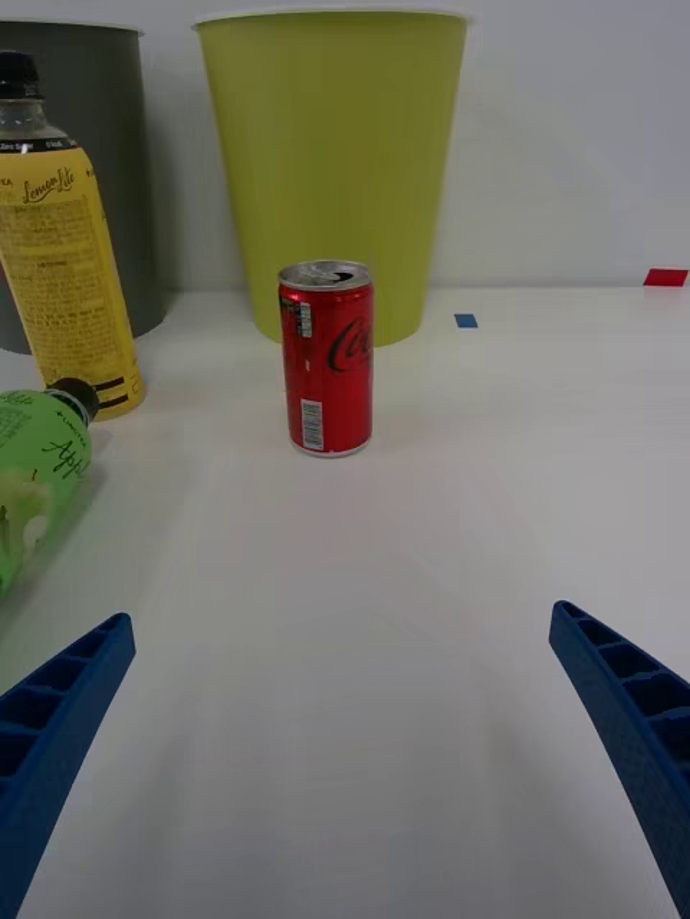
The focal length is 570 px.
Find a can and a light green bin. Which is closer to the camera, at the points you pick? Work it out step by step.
Can: pixel (324, 320), depth ≈ 29.1 cm
Light green bin: pixel (352, 135), depth ≈ 38.0 cm
Compare the depths: 29.1 < 38.0
Answer: can
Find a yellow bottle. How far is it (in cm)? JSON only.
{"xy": [56, 253], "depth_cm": 32.0}
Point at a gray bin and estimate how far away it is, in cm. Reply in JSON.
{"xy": [94, 88], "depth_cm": 39.4}
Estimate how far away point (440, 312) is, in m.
0.556
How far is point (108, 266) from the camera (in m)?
0.348
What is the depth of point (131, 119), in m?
0.436
